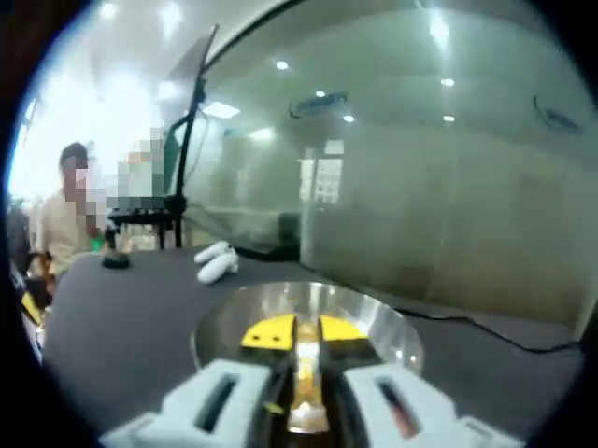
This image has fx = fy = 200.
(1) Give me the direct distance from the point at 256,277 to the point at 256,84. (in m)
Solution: My estimate is 0.848m.
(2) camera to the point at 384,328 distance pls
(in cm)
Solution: That's 17.9cm.
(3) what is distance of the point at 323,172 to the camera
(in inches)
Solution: Roughly 21.9in.
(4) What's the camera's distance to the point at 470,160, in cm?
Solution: Looks like 29.8cm.
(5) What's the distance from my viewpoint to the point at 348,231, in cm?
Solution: That's 52.8cm.
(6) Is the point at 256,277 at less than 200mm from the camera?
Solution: no
